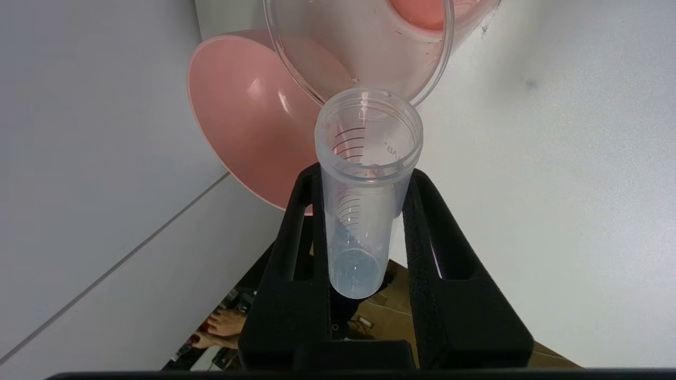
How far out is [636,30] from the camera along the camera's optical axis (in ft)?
0.544

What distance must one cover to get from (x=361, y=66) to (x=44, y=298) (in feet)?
1.166

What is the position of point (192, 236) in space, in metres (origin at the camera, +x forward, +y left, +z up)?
(0.472, 0.197, -0.068)

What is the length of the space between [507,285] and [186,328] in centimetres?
51.2

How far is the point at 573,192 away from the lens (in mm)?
234

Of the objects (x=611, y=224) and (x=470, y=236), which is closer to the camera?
(x=611, y=224)

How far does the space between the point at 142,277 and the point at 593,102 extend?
472mm

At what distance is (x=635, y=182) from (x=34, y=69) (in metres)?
0.397

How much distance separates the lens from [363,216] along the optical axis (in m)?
0.115

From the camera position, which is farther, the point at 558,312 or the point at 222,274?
the point at 222,274

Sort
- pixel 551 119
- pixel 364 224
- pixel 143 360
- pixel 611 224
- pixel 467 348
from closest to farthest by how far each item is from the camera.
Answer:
pixel 467 348
pixel 364 224
pixel 551 119
pixel 611 224
pixel 143 360

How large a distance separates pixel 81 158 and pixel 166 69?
10.7cm

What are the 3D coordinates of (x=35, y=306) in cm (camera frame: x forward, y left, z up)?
(31.1, 27.6, -11.0)

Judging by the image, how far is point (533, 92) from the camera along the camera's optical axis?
0.682 ft

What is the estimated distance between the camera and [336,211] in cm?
11.7

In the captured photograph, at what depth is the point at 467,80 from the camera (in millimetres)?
225

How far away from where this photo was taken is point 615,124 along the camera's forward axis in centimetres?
19.5

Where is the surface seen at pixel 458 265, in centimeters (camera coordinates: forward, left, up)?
(8.5, -3.1, -1.9)

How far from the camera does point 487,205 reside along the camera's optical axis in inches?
11.02

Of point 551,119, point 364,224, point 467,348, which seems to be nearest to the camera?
point 467,348

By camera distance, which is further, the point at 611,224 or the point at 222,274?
the point at 222,274

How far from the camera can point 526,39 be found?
192 millimetres

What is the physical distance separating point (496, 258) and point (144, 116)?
0.353m
